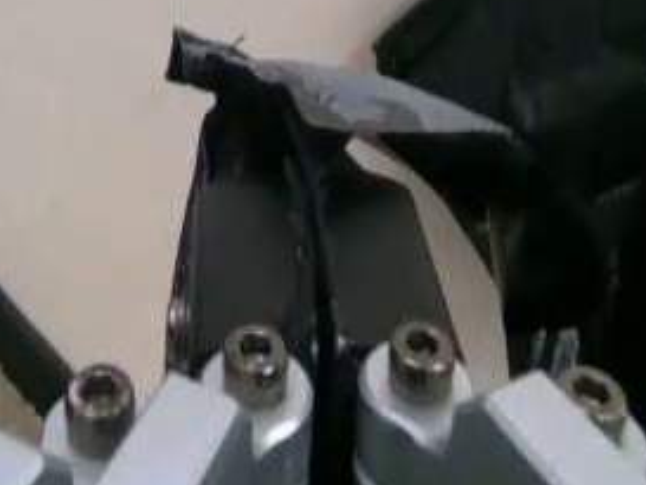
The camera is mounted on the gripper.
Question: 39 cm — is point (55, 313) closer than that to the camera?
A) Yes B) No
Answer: B

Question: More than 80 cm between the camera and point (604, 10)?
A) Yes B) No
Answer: B

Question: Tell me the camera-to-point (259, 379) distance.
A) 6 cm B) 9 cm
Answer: B

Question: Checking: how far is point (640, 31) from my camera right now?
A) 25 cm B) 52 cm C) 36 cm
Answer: B

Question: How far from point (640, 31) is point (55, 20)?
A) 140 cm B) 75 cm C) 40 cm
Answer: C

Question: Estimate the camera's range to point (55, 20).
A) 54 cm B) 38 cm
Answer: A

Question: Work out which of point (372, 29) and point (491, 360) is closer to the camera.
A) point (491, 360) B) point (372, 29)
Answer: B

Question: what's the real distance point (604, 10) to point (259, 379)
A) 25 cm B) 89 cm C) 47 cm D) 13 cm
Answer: C

